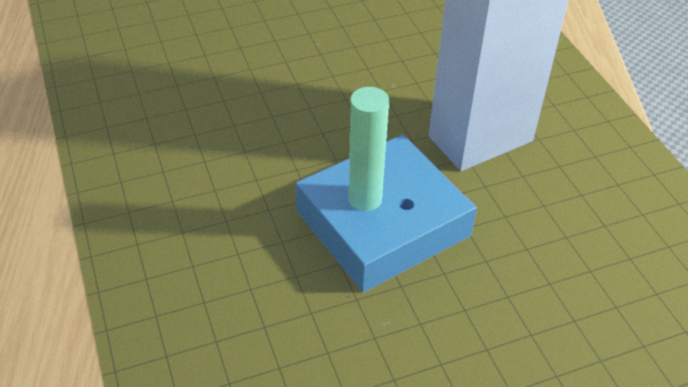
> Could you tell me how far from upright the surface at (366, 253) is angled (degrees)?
90°.
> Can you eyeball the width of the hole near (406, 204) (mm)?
8 millimetres.
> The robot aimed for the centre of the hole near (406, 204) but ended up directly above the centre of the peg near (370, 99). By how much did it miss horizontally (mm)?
21 millimetres.
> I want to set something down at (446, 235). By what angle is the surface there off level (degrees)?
90°.
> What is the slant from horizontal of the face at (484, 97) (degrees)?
90°.
